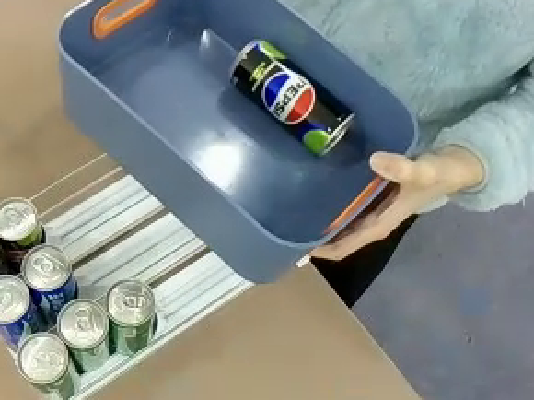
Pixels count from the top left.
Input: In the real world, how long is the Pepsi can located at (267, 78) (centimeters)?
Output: 12.5cm
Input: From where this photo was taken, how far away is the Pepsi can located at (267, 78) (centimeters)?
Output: 59.9cm
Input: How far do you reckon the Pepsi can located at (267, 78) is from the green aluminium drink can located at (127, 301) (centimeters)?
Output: 25.9cm
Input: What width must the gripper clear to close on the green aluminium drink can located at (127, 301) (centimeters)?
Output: 4.6cm
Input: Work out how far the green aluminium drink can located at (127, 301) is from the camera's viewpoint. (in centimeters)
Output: 66.1cm
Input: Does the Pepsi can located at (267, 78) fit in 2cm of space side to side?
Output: No
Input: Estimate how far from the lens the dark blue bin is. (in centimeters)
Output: 64.7cm
